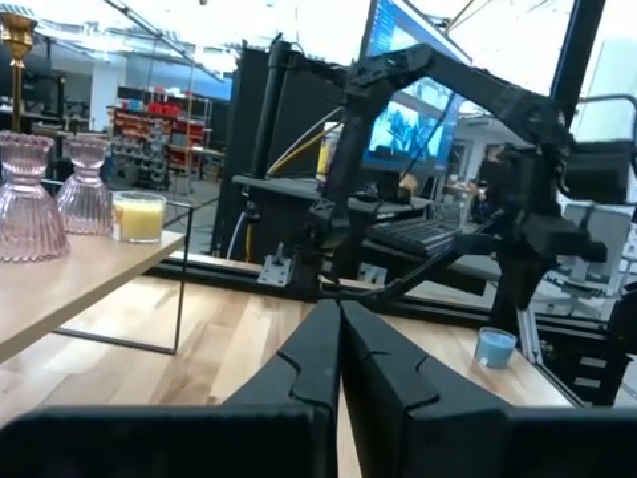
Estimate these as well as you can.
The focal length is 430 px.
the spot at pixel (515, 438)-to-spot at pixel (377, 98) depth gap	25.7 inches
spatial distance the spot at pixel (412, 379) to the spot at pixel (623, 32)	164.2 inches
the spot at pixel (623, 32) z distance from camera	127.6 inches
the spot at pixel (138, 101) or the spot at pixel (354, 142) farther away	the spot at pixel (138, 101)
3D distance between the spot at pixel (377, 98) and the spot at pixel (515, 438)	27.5 inches
